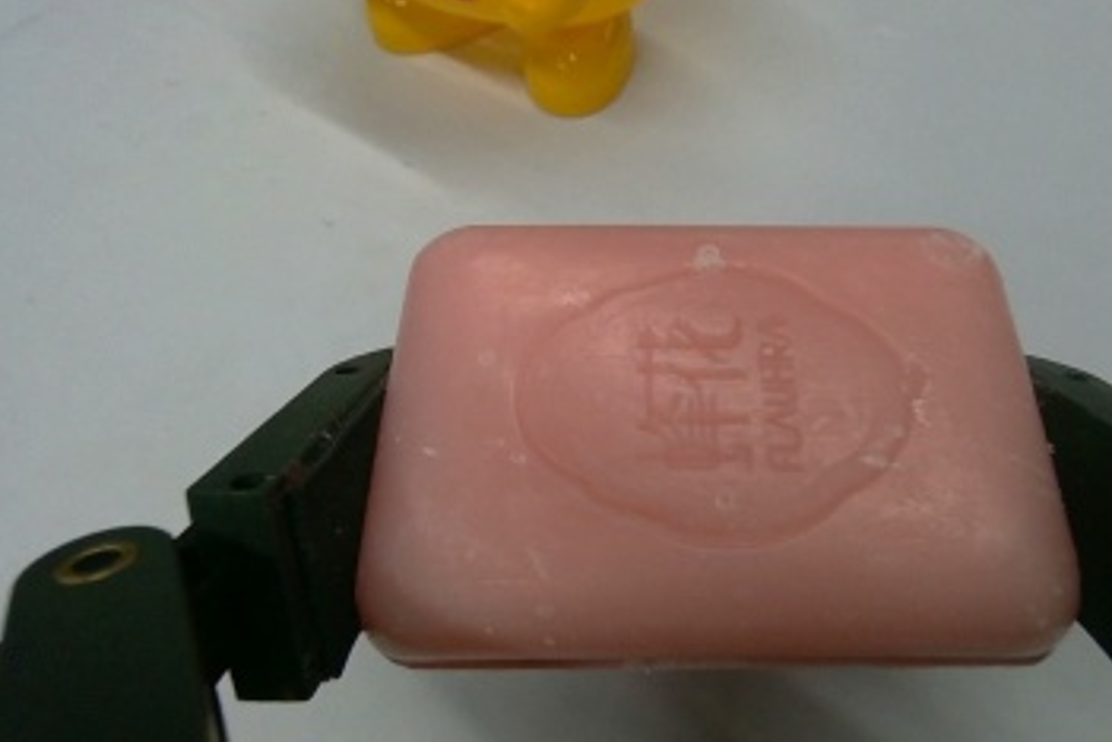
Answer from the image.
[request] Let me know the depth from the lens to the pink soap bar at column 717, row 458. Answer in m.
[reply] I'd estimate 0.073 m.
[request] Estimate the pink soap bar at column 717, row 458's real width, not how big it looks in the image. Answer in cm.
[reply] My estimate is 5.1 cm.
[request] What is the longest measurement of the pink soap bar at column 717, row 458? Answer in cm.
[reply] around 7.5 cm
